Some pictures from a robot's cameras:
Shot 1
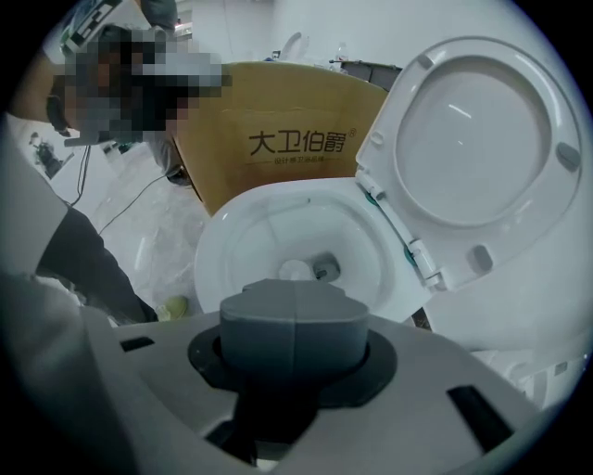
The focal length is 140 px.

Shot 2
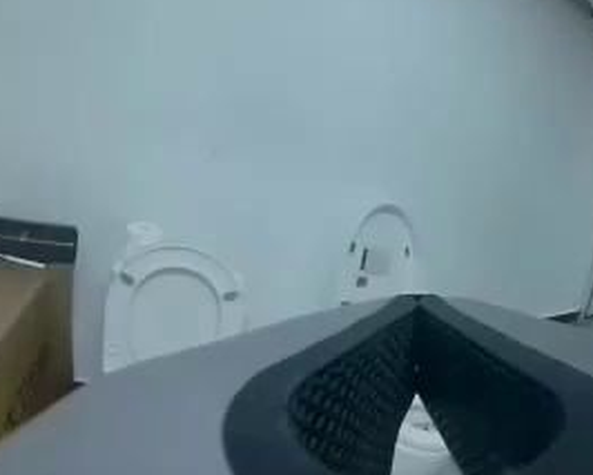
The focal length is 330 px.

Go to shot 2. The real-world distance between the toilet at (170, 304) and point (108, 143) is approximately 53.7 centimetres.
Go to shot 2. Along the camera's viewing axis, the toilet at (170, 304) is 97.7 centimetres out.
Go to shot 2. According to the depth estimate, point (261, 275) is 134.0 centimetres from the camera.
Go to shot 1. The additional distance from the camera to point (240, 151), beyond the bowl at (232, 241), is 11.8 centimetres.
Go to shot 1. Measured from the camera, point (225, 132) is 32.3 centimetres away.
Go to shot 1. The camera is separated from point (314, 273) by 45.8 centimetres.
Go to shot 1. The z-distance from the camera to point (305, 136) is 40.8 centimetres.
